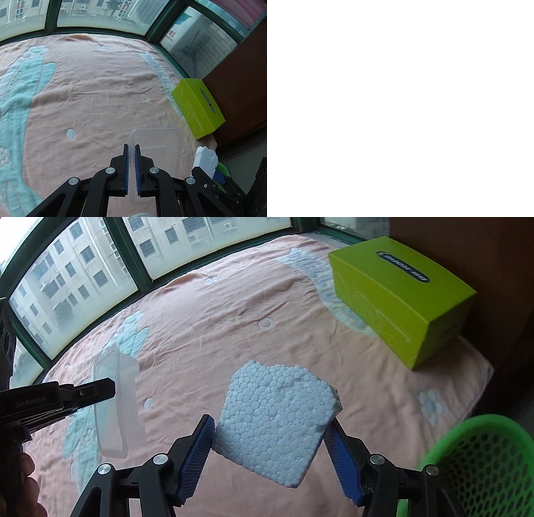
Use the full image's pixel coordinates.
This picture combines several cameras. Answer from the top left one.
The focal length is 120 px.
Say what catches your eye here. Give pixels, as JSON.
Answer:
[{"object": "clear plastic tray", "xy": [157, 141]}]

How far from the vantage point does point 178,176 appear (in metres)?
0.26

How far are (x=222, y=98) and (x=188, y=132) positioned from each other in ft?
0.73

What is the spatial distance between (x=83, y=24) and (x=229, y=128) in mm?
823

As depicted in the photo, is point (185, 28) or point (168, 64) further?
point (185, 28)

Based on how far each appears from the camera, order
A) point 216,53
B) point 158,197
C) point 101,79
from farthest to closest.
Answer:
point 216,53 > point 101,79 > point 158,197

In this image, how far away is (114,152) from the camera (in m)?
0.23

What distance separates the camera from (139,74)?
1.334 feet

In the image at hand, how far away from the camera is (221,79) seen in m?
0.38

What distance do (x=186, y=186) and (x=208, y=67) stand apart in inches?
48.43

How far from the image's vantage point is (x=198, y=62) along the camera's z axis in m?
1.00

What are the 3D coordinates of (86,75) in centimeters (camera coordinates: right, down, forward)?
(-13.1, -9.8, 30.9)

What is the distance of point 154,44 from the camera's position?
72.0 centimetres

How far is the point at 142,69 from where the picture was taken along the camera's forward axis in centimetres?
44.3

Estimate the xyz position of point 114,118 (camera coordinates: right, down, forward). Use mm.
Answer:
(-45, 22, 272)

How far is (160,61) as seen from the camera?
0.58 meters

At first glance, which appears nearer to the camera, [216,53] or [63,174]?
[63,174]

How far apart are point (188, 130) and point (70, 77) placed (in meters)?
0.40
